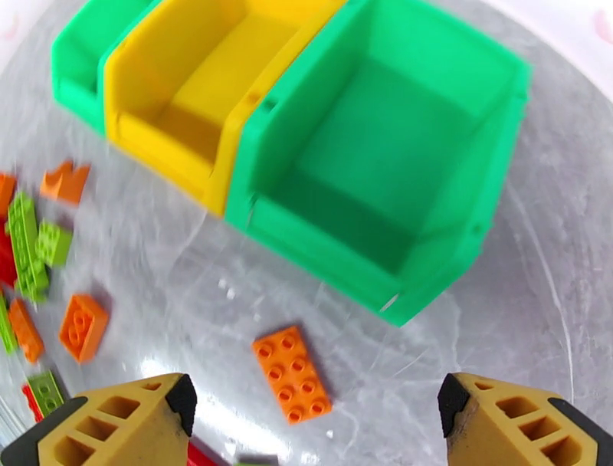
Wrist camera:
Euclidean the yellow open-topped plastic bin at pixel (x=165, y=157)–the spot at (x=488, y=172):
7.2 inches.
direct distance the spot at (x=172, y=236)–the spot at (x=483, y=331):
9.3 inches.
camera range to the spot at (x=172, y=236):
8.6 inches.
distance from camera to the yellow open-topped plastic bin at pixel (x=165, y=157):
7.1 inches.
the spot at (x=118, y=180) ↔ the spot at (x=183, y=280) distance:
4.1 inches.
